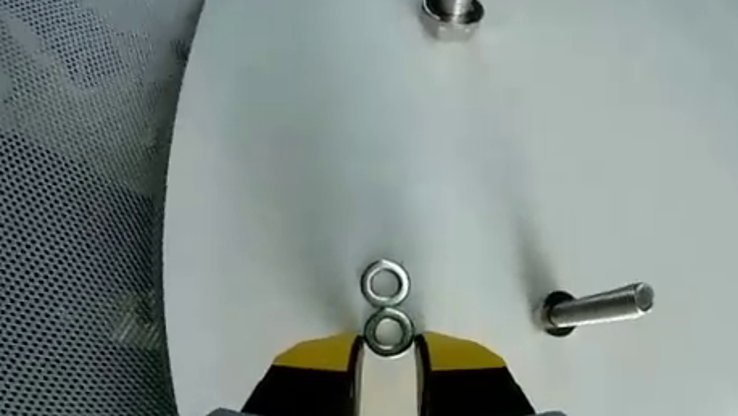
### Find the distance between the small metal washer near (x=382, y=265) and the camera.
Around 13.4 cm.

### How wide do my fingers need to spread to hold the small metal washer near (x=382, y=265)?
Around 1.9 cm.

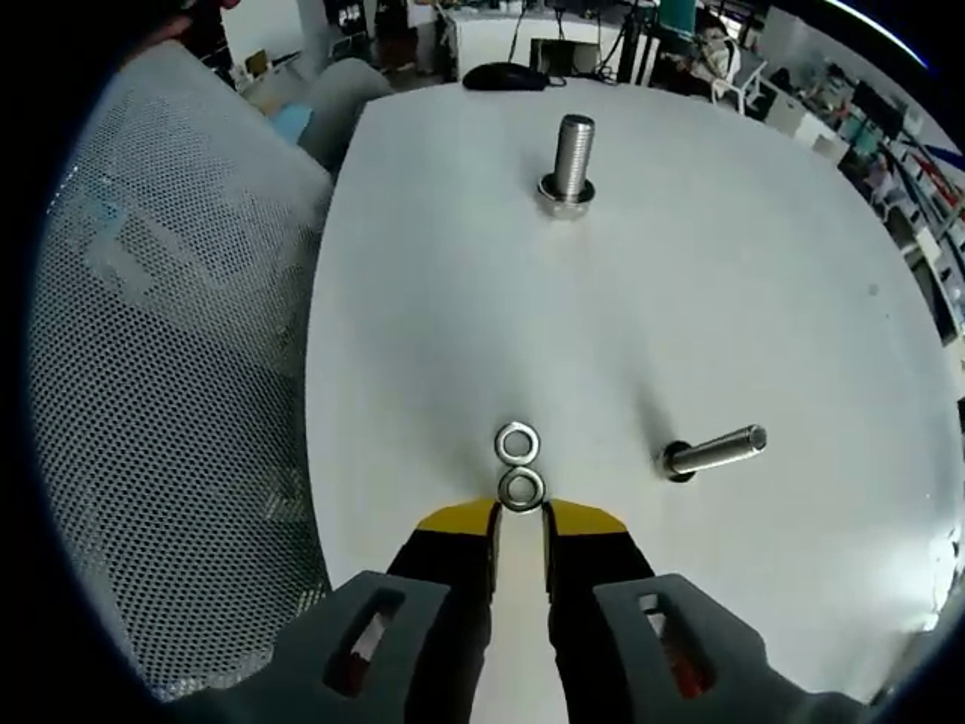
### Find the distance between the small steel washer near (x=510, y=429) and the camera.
Around 13.5 cm.

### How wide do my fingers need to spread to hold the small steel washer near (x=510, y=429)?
Around 1.9 cm.

